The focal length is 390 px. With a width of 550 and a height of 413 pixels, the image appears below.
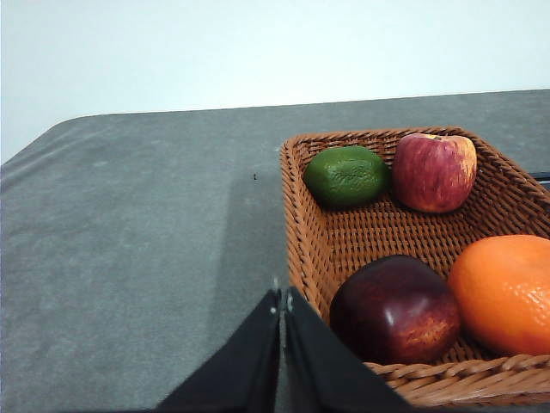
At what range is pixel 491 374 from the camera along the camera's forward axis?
16.6 centimetres

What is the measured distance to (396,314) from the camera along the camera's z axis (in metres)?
0.196

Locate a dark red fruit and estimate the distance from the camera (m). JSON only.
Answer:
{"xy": [395, 311], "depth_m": 0.197}

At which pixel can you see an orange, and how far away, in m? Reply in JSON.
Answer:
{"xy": [503, 293], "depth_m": 0.207}

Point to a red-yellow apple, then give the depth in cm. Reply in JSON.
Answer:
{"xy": [436, 170], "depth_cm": 33.0}

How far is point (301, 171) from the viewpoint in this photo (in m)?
0.382

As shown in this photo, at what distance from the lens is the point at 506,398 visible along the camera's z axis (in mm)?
178

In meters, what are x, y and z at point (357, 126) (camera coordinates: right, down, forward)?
(0.111, -0.124, 0.614)

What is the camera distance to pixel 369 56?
2.279 ft

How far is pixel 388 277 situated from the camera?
0.210 metres

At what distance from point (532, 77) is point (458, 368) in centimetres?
74.6

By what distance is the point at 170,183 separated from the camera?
1.560ft

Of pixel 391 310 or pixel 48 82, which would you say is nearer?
pixel 391 310

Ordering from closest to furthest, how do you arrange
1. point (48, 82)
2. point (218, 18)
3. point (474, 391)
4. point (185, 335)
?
point (474, 391)
point (185, 335)
point (218, 18)
point (48, 82)

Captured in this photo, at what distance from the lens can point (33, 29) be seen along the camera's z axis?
25.63 inches

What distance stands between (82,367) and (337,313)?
6.73 inches

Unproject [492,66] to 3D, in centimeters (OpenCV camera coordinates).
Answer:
(37.5, -25.3, 71.4)

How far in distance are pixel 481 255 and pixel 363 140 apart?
20.9cm

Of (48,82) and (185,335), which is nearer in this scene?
(185,335)

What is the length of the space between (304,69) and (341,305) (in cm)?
57.1
